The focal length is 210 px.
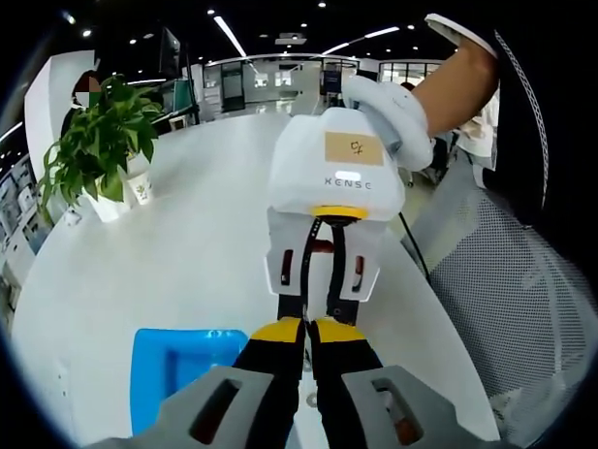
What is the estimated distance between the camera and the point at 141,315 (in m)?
0.197

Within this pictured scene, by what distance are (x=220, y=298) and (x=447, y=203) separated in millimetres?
335

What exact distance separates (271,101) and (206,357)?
228.55 inches

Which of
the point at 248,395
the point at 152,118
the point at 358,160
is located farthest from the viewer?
the point at 152,118

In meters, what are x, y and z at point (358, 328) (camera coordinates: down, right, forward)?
(0.114, 0.065, 0.199)

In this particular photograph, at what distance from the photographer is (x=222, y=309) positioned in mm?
219

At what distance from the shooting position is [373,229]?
13.8cm

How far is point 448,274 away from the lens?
238 millimetres

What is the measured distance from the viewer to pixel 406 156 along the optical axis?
0.089m

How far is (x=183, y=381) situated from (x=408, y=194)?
7.066ft

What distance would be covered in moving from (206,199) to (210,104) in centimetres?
551.8

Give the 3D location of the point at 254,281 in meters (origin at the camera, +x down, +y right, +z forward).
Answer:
(0.073, -0.058, 0.253)

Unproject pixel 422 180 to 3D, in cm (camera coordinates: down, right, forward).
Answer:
(-53.2, 147.4, 210.5)

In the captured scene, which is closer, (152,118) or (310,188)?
(310,188)

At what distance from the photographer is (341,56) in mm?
4216

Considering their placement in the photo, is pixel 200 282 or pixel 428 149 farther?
pixel 200 282

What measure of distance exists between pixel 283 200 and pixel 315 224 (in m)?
0.059

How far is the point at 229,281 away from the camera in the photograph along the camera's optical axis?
0.252 metres

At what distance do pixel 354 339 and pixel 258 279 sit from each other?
7.65 inches

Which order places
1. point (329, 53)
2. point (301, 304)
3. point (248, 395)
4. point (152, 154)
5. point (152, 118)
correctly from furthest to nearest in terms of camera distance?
point (329, 53)
point (152, 154)
point (152, 118)
point (301, 304)
point (248, 395)

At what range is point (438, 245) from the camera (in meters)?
0.259

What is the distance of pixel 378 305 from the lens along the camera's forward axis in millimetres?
218

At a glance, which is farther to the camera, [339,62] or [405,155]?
[339,62]
